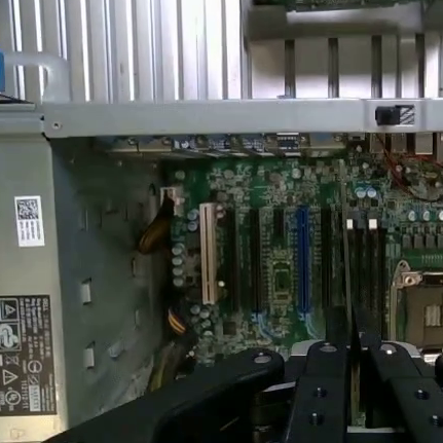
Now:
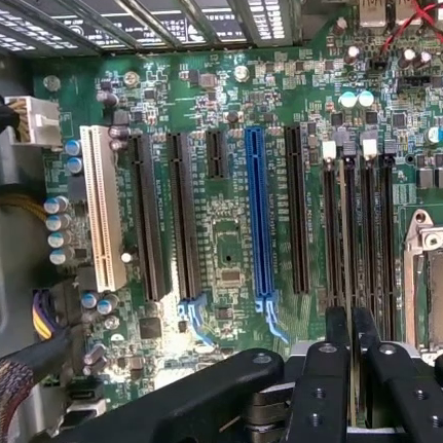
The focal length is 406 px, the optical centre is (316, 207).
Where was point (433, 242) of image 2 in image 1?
[409, 280]
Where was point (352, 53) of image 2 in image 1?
[364, 167]
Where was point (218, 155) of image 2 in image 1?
[280, 223]
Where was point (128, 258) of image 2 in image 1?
[223, 284]
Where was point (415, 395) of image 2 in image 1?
on the gripper
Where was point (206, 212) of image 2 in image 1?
[269, 256]
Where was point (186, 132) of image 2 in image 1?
[260, 207]
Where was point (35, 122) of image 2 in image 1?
[176, 202]
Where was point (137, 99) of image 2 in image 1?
[230, 186]
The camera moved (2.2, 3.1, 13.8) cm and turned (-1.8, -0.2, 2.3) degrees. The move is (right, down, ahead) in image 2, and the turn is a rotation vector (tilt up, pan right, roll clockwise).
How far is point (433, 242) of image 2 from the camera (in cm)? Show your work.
In image 1: (409, 280)
Lens distortion: small
Without the rotation = (409, 280) rotated by (1.8, 0.2, -2.3) degrees = (413, 263)
Disparity in y = 263 − 242 = 21 px
Pixels from centre = 263 − 207 = 56 px
Depth = (focal length × move down − pixels from centre × move ahead) / disparity = (406 × 3.1 − 56 × 13.8) / 21 = (1258.6 − 772.8) / 21 = 485.8 / 21 = 23.1 cm
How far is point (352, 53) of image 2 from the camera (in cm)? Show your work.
In image 1: (364, 167)
Lens distortion: small
Without the rotation = (364, 167) rotated by (1.8, 0.2, -2.3) degrees = (364, 152)
Disparity in y = 152 − 53 = 99 px
Pixels from centre = 152 − 207 = -55 px
Depth = (focal length × move down − pixels from centre × move ahead) / disparity = (406 × 3.1 − (-55) × 13.8) / 99 = (1258.6 − (-759)) / 99 = 2017.6 / 99 = 20.4 cm
